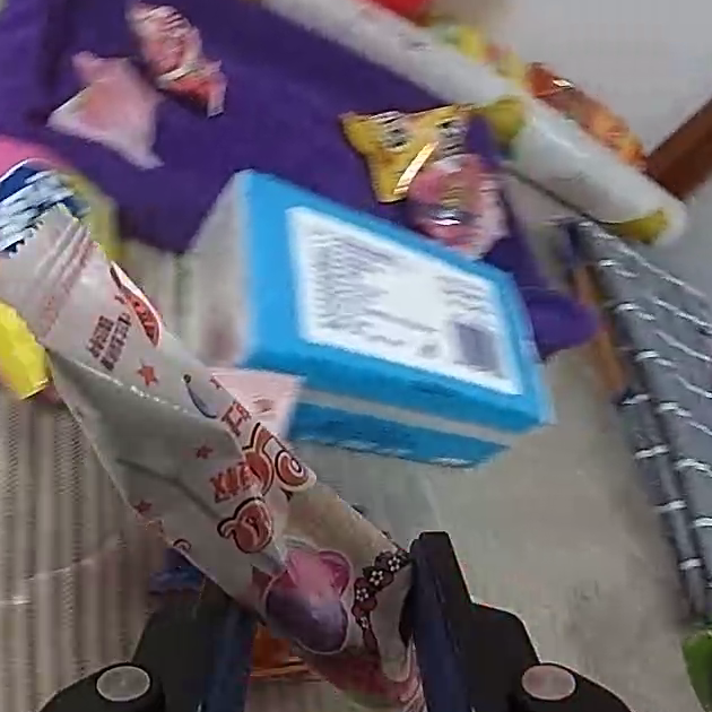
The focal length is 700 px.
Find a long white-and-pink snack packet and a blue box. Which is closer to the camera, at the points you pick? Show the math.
Long white-and-pink snack packet: at (183, 449), depth ≈ 8.8 cm
Blue box: at (409, 347), depth ≈ 27.1 cm
Depths: 8.8 < 27.1
Closer: long white-and-pink snack packet
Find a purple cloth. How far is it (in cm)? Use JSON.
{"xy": [289, 81], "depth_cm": 43.9}
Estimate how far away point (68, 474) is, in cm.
22.4
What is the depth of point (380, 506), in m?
0.301
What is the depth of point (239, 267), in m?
0.250
